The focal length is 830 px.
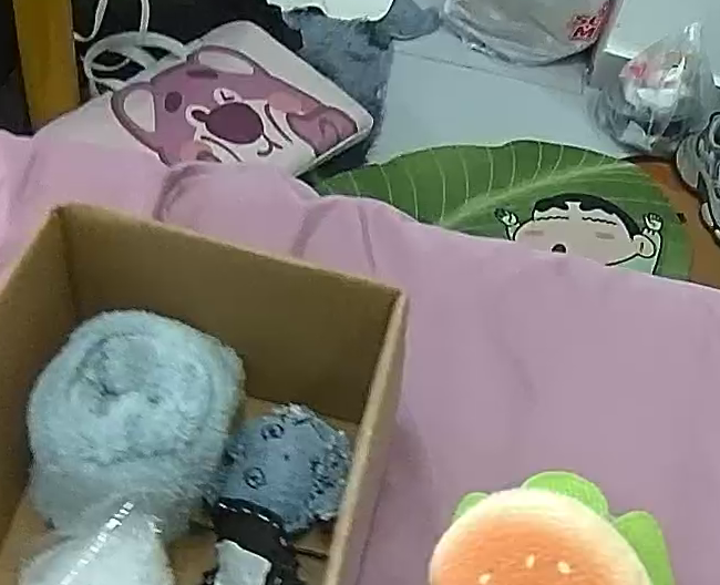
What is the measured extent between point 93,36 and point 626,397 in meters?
1.019

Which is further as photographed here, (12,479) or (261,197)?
(261,197)

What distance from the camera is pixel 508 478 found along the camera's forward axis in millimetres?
369

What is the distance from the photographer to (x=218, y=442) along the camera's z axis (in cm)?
30.4

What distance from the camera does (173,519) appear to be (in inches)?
11.77

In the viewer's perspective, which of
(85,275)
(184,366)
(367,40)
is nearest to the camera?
(184,366)

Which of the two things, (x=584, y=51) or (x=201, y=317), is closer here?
(x=201, y=317)

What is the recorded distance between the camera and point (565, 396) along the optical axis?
1.312 feet

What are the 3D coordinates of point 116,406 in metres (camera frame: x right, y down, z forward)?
(-0.091, 0.039, 0.296)

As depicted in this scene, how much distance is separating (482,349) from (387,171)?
2.589ft

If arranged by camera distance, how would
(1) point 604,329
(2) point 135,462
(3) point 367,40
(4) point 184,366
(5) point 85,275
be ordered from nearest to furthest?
1. (2) point 135,462
2. (4) point 184,366
3. (5) point 85,275
4. (1) point 604,329
5. (3) point 367,40

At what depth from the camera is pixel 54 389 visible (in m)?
0.299

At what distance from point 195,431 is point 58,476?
0.181ft

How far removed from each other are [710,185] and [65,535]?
1.118 meters

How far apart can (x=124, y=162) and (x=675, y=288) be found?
1.082 feet

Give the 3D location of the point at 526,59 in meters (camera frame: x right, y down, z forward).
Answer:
(0.273, -0.413, 1.389)

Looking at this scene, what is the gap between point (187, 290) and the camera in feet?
1.122

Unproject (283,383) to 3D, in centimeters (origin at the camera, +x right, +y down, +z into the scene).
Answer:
(-3.5, 4.0, 36.7)

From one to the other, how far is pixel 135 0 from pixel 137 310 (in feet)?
3.122

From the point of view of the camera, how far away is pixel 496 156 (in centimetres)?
122.7

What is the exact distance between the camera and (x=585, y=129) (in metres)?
1.309

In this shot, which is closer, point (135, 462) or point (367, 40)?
point (135, 462)

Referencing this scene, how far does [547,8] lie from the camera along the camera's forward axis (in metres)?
1.289
